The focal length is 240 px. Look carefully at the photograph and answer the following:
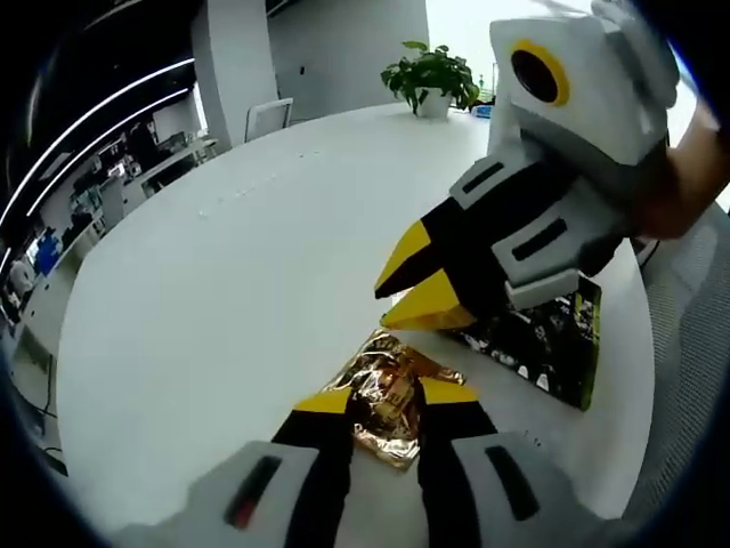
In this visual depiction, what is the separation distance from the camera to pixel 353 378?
13.0cm

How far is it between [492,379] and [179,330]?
0.24m

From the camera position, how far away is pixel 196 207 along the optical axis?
352 mm

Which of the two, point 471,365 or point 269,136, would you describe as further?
point 269,136

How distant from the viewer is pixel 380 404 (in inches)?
4.60

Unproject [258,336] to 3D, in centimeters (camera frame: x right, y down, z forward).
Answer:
(-7.9, 4.5, 15.4)

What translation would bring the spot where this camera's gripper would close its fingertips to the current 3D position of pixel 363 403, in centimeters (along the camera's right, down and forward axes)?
(-0.1, 2.1, -0.6)

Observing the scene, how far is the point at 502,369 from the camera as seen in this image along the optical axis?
0.12 m

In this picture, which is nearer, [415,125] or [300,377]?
[300,377]

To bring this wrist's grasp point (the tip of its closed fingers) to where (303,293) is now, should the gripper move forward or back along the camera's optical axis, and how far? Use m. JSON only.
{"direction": "forward", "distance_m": 0.056}

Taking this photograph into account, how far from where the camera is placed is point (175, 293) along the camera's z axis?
192 millimetres

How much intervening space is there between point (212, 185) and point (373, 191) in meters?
0.40

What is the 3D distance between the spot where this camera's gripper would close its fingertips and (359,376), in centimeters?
1.1

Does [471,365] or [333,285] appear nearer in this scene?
[471,365]

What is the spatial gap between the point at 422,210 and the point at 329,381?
19.7cm

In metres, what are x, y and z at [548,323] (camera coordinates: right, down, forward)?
(0.125, 0.036, 0.133)

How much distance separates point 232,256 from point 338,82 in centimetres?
300.5

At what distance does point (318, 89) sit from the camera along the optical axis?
236.7 cm

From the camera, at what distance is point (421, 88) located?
0.67 m

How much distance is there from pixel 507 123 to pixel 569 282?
137 millimetres

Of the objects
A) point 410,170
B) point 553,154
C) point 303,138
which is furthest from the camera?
point 303,138

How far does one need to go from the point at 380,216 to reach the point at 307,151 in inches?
14.13

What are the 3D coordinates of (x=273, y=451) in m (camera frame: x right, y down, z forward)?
(-0.030, 0.055, 0.055)

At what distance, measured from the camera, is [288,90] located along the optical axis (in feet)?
8.29

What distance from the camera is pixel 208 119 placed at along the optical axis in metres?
1.89

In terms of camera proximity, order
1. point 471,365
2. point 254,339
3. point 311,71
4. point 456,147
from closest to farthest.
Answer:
1. point 471,365
2. point 254,339
3. point 456,147
4. point 311,71

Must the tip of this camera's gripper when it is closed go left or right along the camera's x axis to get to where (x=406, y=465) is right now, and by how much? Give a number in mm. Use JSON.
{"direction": "right", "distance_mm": 21}
